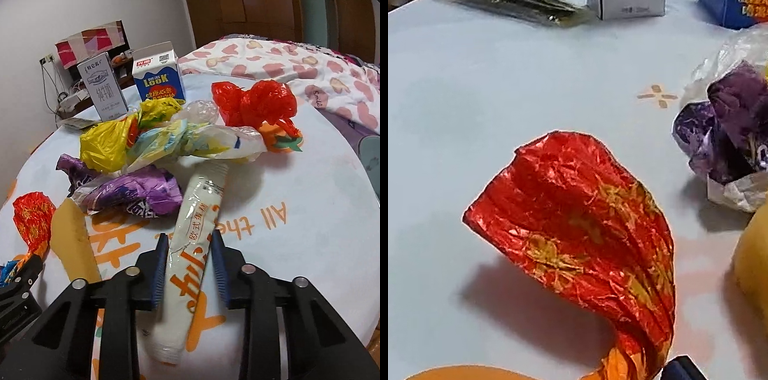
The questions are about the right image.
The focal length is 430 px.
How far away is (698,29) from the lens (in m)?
0.30

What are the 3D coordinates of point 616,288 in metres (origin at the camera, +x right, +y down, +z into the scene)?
(0.011, 0.026, 0.114)

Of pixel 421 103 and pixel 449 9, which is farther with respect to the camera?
pixel 449 9

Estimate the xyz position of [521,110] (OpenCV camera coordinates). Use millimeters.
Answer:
(-27, -40, 212)

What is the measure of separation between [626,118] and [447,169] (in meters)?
0.09

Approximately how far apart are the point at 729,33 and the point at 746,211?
0.19 meters

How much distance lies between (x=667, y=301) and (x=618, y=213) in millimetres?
29

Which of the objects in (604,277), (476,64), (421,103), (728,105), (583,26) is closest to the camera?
(604,277)

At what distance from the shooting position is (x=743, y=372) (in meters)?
0.12

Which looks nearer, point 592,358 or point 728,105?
point 592,358

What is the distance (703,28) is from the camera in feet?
0.98

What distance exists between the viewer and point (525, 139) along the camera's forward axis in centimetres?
19.6

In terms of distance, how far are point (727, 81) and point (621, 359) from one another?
109mm

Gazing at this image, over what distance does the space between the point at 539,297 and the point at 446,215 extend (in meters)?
0.05

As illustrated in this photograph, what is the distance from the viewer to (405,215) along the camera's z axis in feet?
0.53

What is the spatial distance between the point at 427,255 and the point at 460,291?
0.02 m

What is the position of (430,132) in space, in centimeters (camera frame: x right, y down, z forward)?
(-7.0, -2.9, 19.8)

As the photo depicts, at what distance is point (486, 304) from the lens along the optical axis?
13.5cm

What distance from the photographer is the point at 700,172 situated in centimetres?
17.5

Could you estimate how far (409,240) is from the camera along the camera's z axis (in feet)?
0.50

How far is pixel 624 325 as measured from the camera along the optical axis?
0.11 meters

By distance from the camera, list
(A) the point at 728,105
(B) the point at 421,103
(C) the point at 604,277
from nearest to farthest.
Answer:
(C) the point at 604,277
(A) the point at 728,105
(B) the point at 421,103
